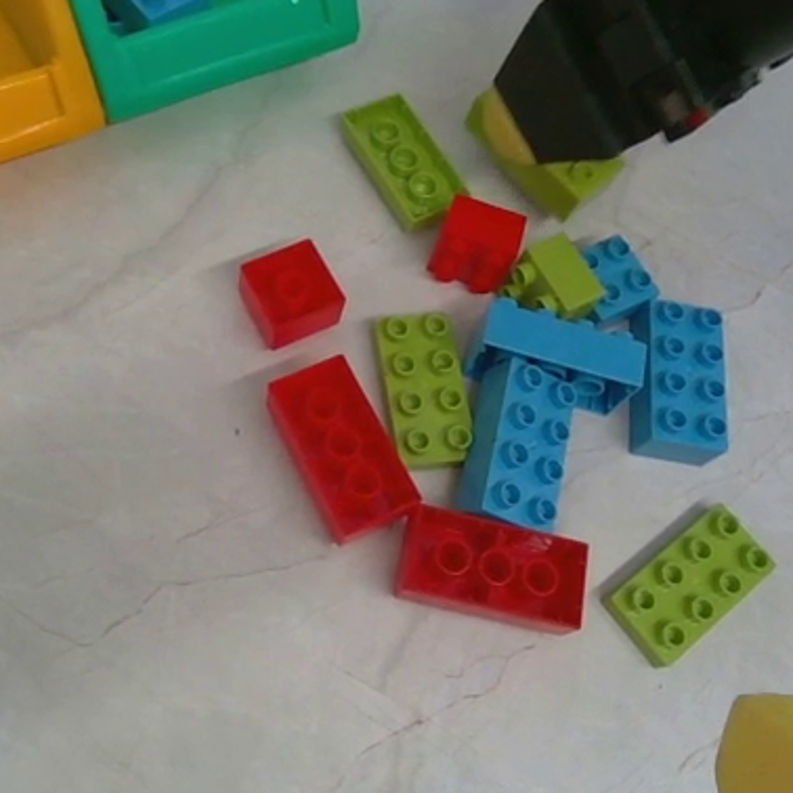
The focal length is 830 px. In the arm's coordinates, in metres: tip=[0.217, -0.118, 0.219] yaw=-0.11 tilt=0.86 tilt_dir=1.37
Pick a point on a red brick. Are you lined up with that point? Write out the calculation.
Red brick: at (491, 563)
Going straight down, the gripper lands at: (239, 767)
Error right in the image ≈ 0.087 m
Error up in the image ≈ 0.068 m
Image right, in the arm's axes = (cos(yaw), sin(yaw)) = (cos(-0.11), sin(-0.11)) = (0.994, -0.110)
Image up, in the arm's axes = (-sin(yaw), cos(yaw)) = (0.110, 0.994)
Move = error right · image right + error up · image up = 0.087 · (0.994, -0.110) + 0.068 · (0.110, 0.994) = (0.094, 0.058) m
New position = tip + move = (0.217, -0.118) + (0.094, 0.058) = (0.311, -0.060) m
Length of the move = √(0.094² + 0.058²) = 0.110 m
Lined up (within 0.02 m)? 0.110 ≥ 0.02, so no
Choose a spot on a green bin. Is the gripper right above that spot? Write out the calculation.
Green bin: at (231, 49)
Going straight down, the gripper lands at: (239, 767)
Error right in the image ≈ -0.013 m
Error up in the image ≈ 0.278 m
Image right, in the arm's axes = (cos(yaw), sin(yaw)) = (cos(-0.11), sin(-0.11)) = (0.994, -0.110)
Image up, in the arm's axes = (-sin(yaw), cos(yaw)) = (0.110, 0.994)
Move = error right · image right + error up · image up = -0.013 · (0.994, -0.110) + 0.278 · (0.110, 0.994) = (0.018, 0.278) m
New position = tip + move = (0.217, -0.118) + (0.018, 0.278) = (0.235, 0.160) m
Length of the move = √(0.018² + 0.278²) = 0.279 m
Lined up (within 0.02 m)? 0.279 ≥ 0.02, so no
